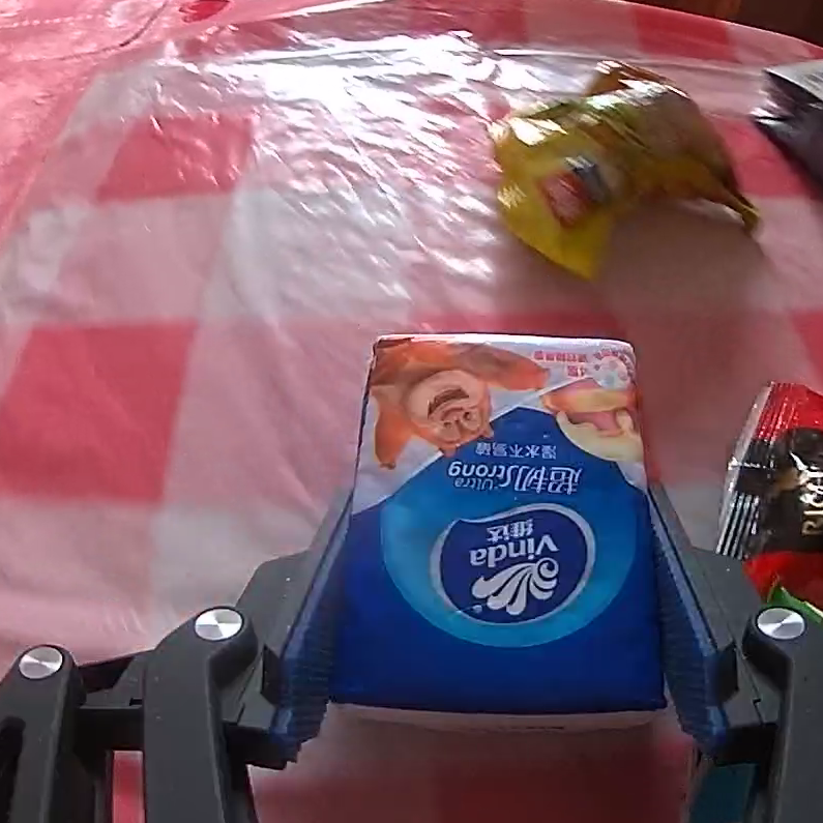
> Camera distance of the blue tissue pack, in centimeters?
9.6 cm
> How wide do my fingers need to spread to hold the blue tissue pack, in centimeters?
5.1 cm
